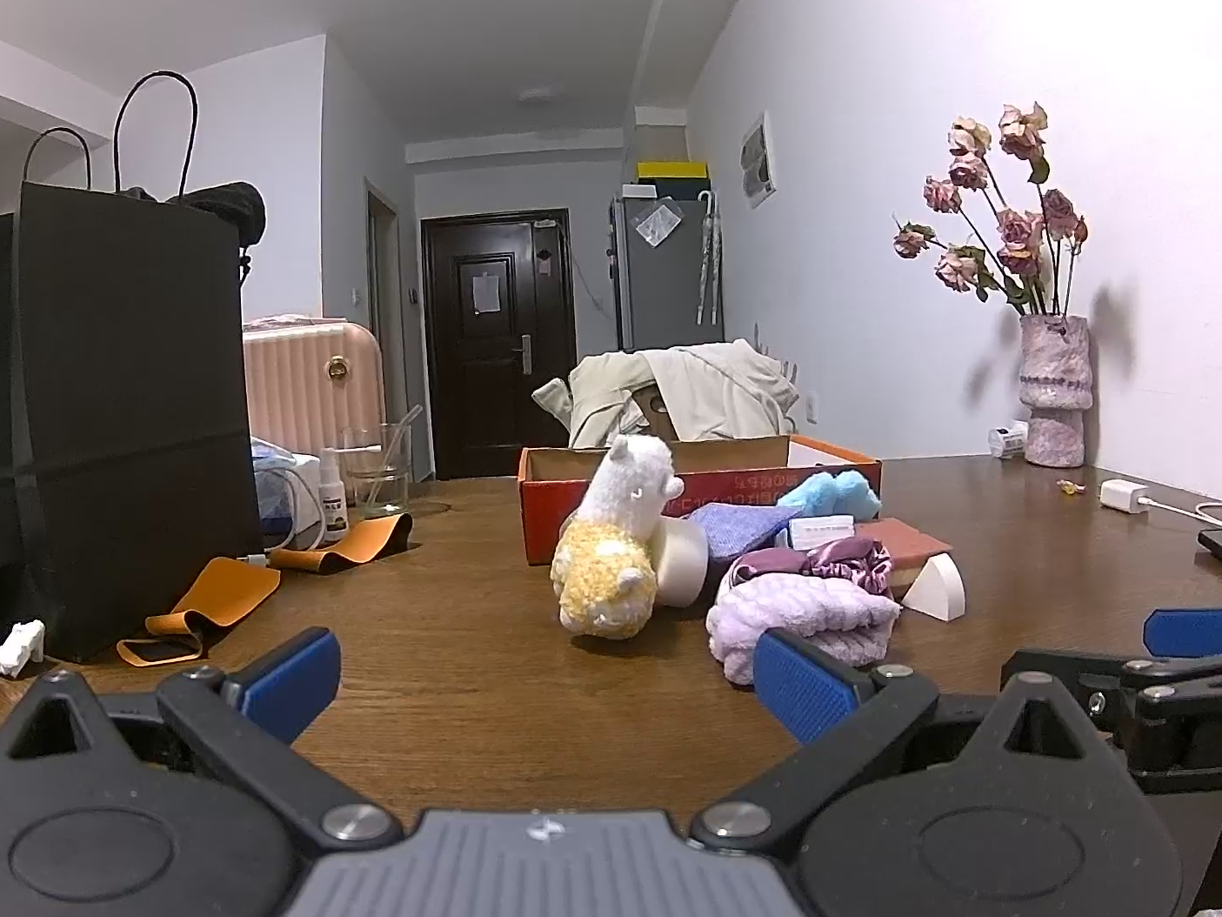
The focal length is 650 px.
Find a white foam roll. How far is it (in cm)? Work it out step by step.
Position in the image: (679, 553)
Endpoints: (678, 518), (678, 606)
Size in pixels = 606 - 518 = 88 px
Actual size ~ 5.8 cm
Distance = focal length * actual size / size in pixels = 650 * 5.8 / 88 = 42.8 cm
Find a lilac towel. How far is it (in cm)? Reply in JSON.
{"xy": [838, 616], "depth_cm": 30.9}
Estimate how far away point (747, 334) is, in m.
2.95
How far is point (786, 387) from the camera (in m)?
1.43
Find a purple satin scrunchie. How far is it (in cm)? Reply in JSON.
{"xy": [863, 561], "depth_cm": 39.0}
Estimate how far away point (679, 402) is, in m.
1.48
